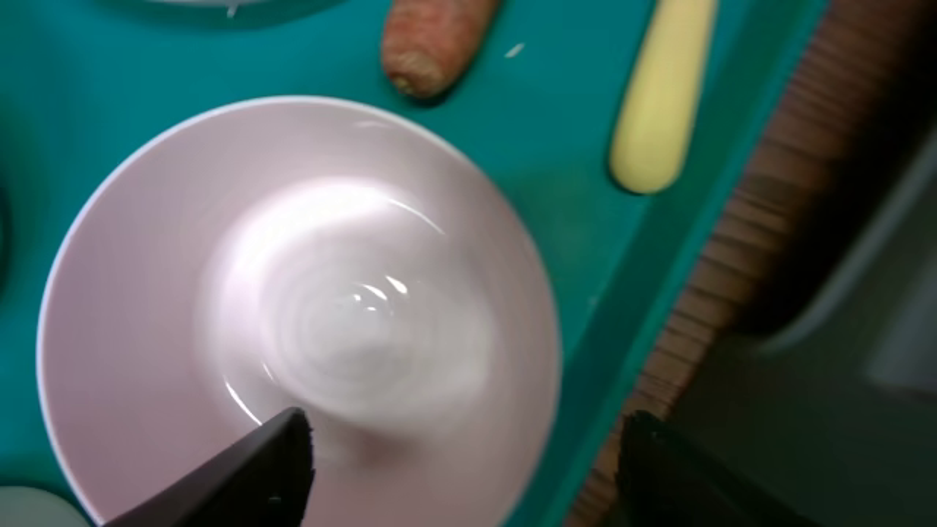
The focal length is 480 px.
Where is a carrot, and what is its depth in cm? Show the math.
Position in the image: (434, 28)
Edge pixels: (382, 49), (478, 49)
Size in the image = 478 - 382 = 96 px
Physical size ~ 2.7 cm
Depth = focal length * physical size / size in the image = 480 * 2.7 / 96 = 13.5 cm
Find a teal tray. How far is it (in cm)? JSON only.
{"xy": [119, 65], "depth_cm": 15.7}
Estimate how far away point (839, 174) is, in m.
0.154
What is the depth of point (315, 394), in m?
0.149
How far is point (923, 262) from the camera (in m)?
0.106
